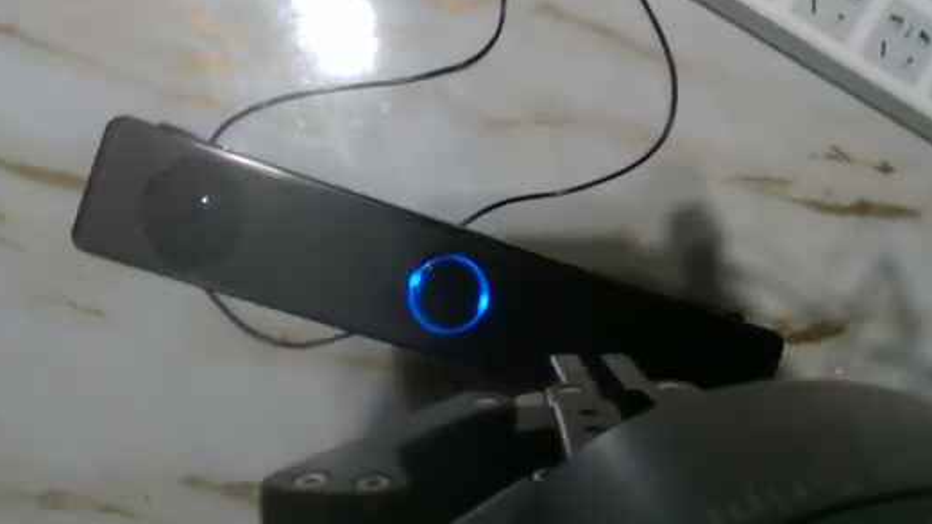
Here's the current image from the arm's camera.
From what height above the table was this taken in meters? 0.408 meters
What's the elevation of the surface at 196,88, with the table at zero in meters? 0.000 meters
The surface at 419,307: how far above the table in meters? 0.058 meters
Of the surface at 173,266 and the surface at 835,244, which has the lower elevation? the surface at 835,244
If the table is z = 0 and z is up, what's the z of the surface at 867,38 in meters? 0.030 meters
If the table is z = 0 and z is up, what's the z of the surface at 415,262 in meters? 0.057 meters
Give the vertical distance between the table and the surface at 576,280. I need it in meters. 0.055 meters
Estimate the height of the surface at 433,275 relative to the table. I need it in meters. 0.057 meters
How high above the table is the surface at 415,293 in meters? 0.057 meters
